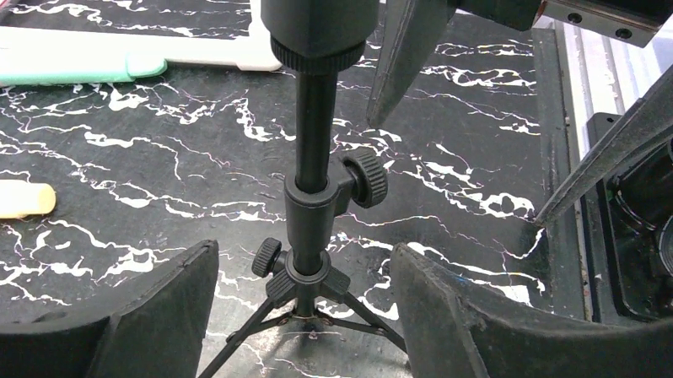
quick check: the black tripod seen at <343, 177> left or right of the tool tip
=> right
